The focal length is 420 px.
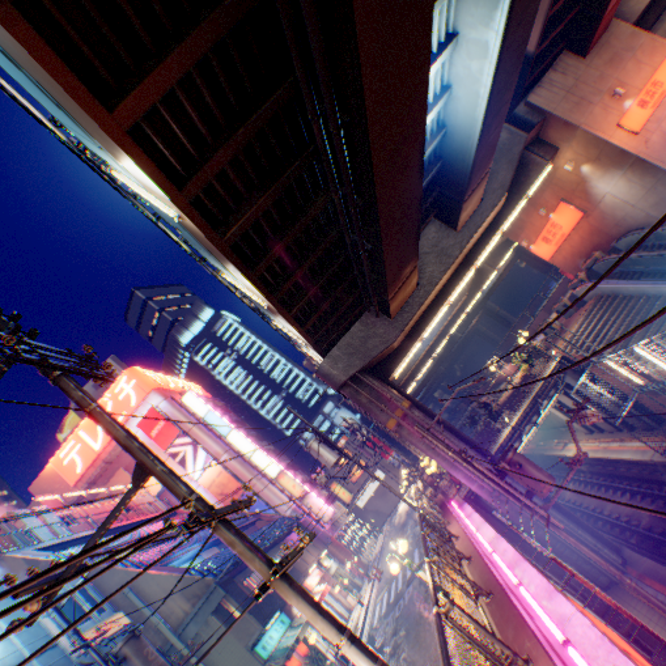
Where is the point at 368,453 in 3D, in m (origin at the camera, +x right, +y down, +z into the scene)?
(3.17, 10.61, 36.07)

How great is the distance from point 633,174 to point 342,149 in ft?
63.0

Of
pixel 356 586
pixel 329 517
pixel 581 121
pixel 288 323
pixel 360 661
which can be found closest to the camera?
pixel 360 661

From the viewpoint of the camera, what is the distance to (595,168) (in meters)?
21.6

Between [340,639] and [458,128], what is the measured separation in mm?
15205

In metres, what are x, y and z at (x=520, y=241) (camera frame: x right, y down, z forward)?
(14.26, -6.89, 31.37)

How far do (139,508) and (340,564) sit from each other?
17.0 metres

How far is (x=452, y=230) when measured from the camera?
67.4 ft

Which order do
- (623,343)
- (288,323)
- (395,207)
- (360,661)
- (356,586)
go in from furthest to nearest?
(356,586)
(623,343)
(288,323)
(395,207)
(360,661)

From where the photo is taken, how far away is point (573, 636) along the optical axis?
5.76 meters

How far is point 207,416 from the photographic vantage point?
1809 inches

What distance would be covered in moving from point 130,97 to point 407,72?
199 inches

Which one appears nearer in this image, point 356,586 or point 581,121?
point 581,121

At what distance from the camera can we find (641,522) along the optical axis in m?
18.9

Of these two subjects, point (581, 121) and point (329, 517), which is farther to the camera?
point (329, 517)

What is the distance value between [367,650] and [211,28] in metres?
8.01

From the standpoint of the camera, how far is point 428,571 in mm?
6884

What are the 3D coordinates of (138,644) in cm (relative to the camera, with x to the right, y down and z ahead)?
(-581, 936, 1244)

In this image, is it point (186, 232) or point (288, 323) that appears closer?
point (186, 232)

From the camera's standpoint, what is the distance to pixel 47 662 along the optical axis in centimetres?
1395

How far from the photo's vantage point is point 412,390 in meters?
54.1

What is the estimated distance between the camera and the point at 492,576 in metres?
7.76

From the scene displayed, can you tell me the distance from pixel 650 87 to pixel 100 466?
51.3 m
